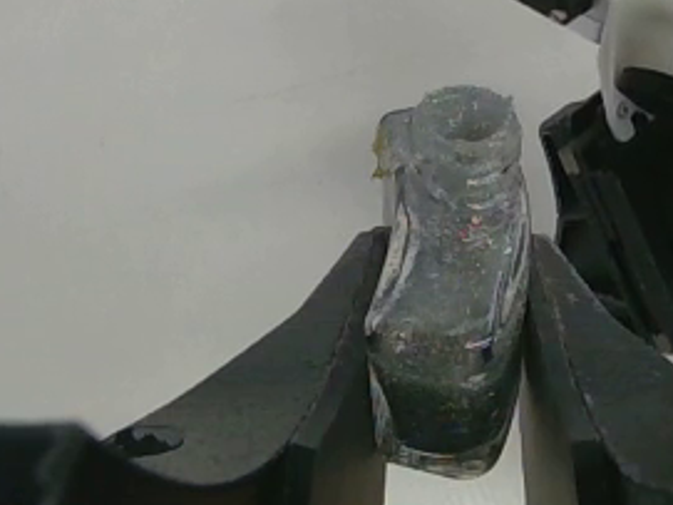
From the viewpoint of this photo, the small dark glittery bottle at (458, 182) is 120 millimetres away.
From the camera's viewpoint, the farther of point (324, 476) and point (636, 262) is point (636, 262).
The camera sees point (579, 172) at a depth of 330 millimetres.
